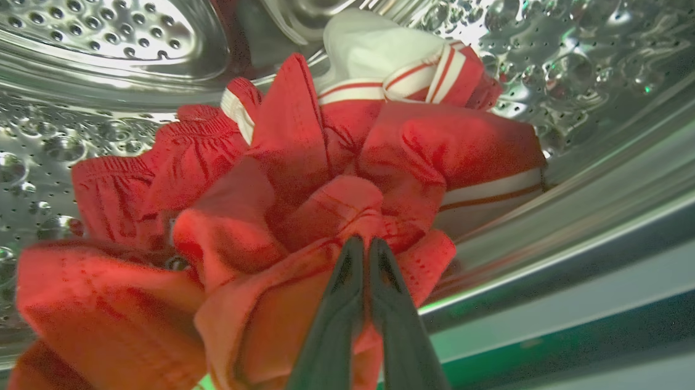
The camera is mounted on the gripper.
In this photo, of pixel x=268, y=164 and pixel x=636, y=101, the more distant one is pixel x=636, y=101.
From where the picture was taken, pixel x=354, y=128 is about 155mm away.
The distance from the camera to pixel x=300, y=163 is 151mm.
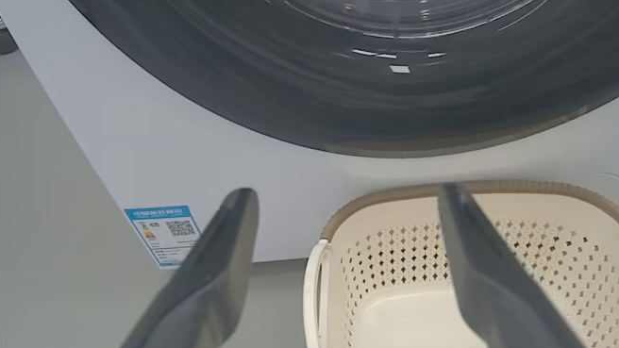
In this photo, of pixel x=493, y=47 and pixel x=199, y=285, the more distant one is pixel x=493, y=47.
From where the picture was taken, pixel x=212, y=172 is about 413mm away.
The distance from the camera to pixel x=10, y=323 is 541mm.
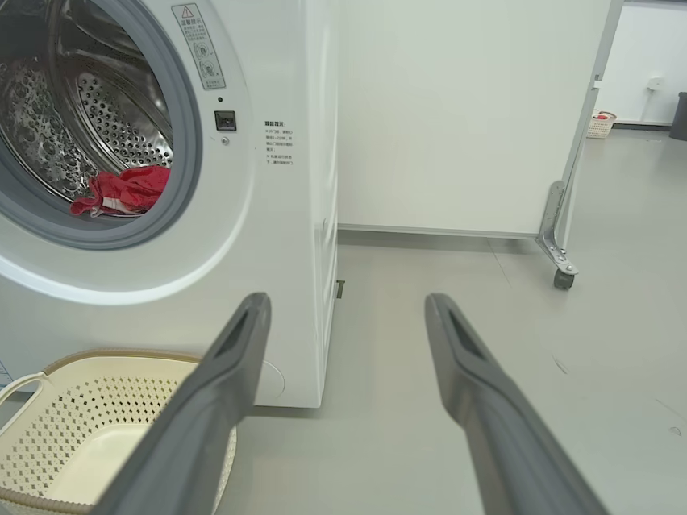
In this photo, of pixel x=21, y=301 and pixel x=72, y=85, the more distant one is pixel x=72, y=85.
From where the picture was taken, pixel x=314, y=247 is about 482mm away.
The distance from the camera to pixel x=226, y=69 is 401mm.
